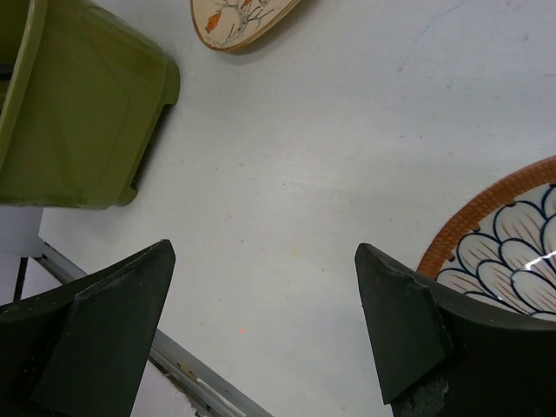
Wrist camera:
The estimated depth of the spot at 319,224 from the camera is 0.283 metres.
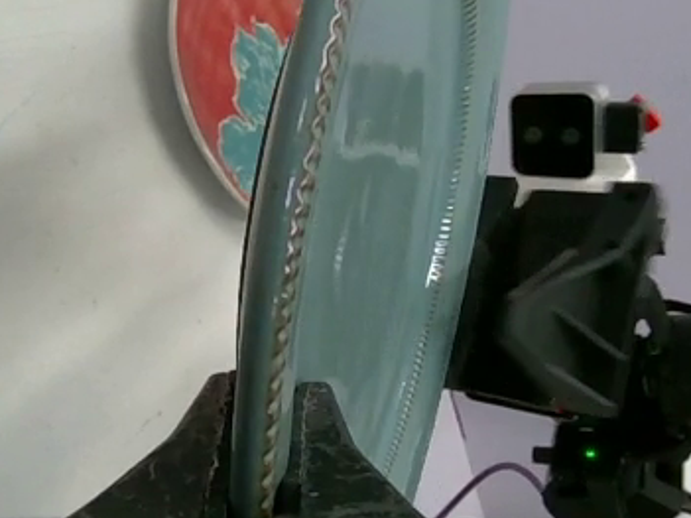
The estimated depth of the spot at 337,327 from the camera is 0.183 metres.
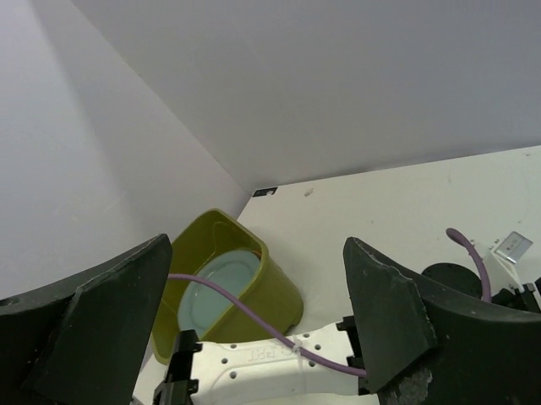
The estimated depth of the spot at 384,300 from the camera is 0.098 metres.
